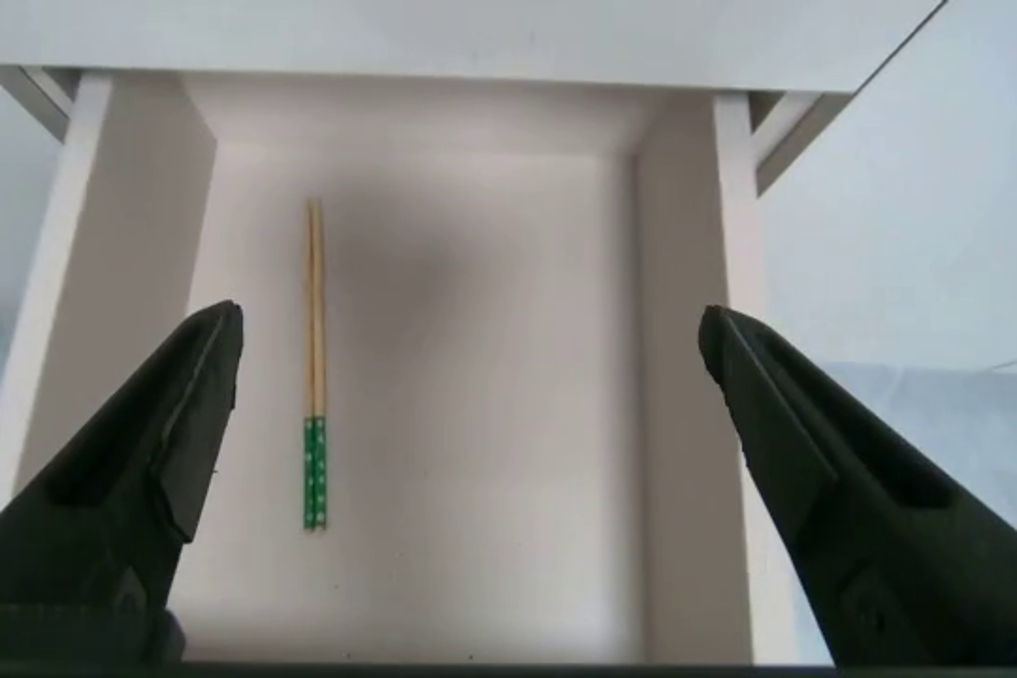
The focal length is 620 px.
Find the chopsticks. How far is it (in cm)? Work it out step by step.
Location: (313, 368)
Edge pixels: (315, 200), (315, 530)
Size in the image = 530 - 200 = 330 px
Actual size ~ 21.9 cm
Distance = focal length * actual size / size in the image = 620 * 21.9 / 330 = 41.1 cm
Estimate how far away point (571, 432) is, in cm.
38.2
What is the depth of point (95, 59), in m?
0.26
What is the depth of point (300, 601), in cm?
38.3
